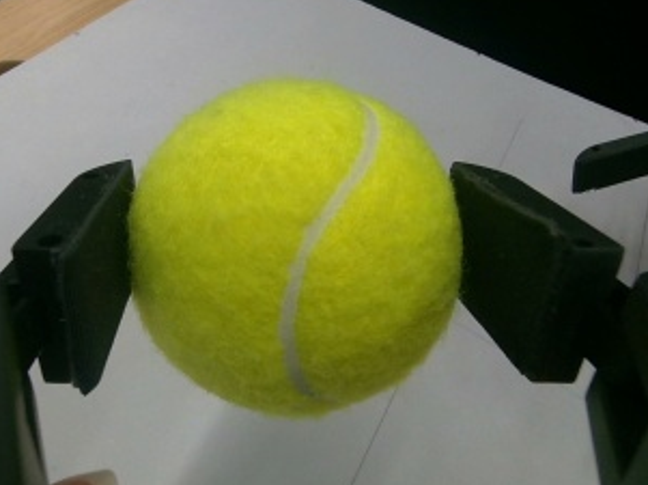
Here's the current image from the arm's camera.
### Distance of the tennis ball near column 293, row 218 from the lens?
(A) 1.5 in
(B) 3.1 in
(B)

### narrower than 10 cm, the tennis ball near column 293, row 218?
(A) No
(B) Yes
(B)

